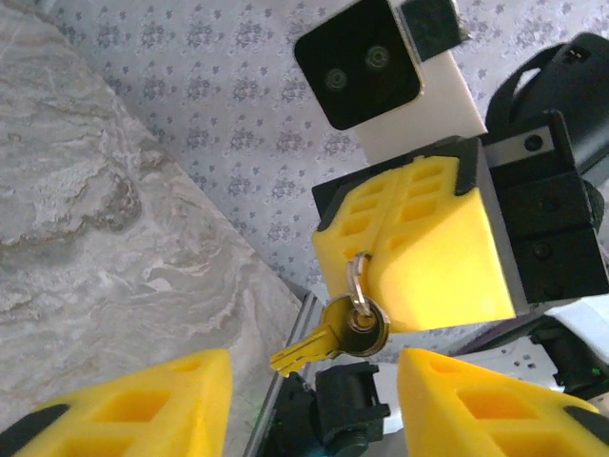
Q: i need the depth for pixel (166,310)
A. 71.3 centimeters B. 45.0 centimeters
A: B. 45.0 centimeters
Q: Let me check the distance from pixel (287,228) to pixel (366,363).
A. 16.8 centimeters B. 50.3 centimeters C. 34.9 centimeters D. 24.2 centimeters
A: C. 34.9 centimeters
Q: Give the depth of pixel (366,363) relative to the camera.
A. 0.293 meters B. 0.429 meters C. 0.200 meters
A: B. 0.429 meters
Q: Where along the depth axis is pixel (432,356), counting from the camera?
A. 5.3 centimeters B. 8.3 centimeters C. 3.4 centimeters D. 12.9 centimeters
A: B. 8.3 centimeters
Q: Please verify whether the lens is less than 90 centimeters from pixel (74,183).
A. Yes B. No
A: A. Yes
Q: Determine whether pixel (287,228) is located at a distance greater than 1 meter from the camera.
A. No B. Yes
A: A. No
